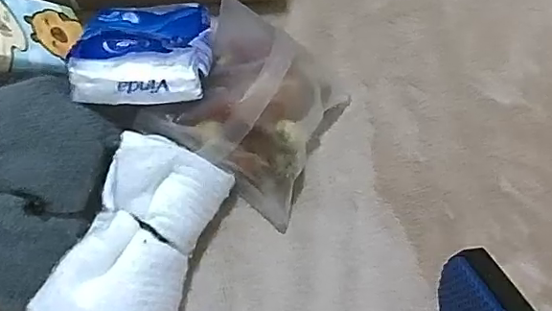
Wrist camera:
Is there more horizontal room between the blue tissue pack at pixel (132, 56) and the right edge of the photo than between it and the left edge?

Yes

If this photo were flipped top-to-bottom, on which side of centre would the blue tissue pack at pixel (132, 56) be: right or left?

Left

